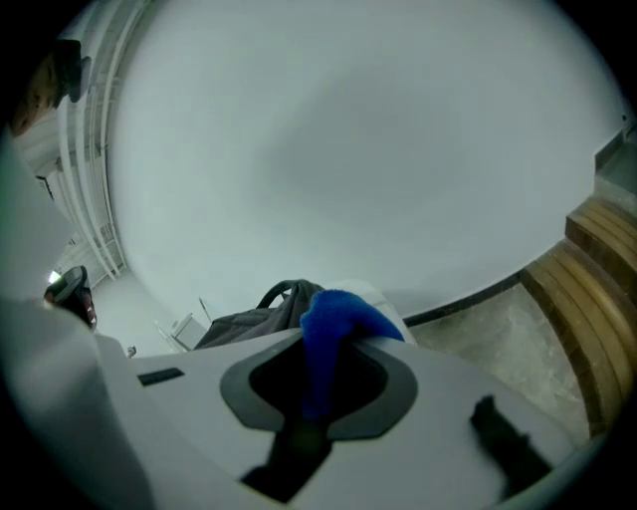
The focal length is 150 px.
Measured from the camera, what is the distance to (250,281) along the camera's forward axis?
74.9 cm

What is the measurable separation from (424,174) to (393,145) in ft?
0.371

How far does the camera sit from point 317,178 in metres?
0.414

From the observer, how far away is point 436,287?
510mm

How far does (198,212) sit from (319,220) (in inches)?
23.77

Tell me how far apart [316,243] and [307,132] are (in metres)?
0.353

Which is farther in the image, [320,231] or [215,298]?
[215,298]

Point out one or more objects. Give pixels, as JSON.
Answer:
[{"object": "blue cloth", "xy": [334, 324]}]

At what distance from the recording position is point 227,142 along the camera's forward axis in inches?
15.44

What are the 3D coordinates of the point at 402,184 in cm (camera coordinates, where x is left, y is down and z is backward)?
(-22.3, -19.6, -36.3)

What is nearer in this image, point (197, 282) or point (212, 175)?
point (212, 175)

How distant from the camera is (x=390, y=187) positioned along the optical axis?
0.378m

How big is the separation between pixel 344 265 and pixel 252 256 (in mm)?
423

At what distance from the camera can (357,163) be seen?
1.195ft

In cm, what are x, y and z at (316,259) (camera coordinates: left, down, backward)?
(2.2, 1.4, -58.1)

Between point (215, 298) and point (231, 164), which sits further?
point (215, 298)

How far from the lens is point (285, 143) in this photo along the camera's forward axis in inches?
14.61

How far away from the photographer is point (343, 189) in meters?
0.416
